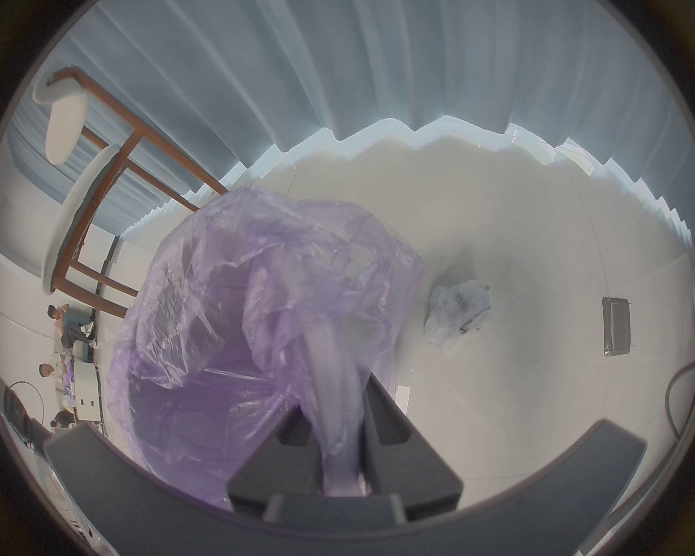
measured depth of the surface at (245, 150) - 52.8 centimetres
the surface at (450, 363) z-depth - 24.3 centimetres
straight-line distance the surface at (245, 150) to the surface at (485, 249) - 75.5 centimetres
est. distance the surface at (450, 363) to the surface at (261, 133) - 80.9 centimetres
how much farther the surface at (261, 133) is than the surface at (455, 121) - 13.6 centimetres
depth at the surface at (485, 249) - 27.3 centimetres
the surface at (463, 272) depth - 28.1 centimetres
the surface at (481, 367) depth - 22.4 centimetres
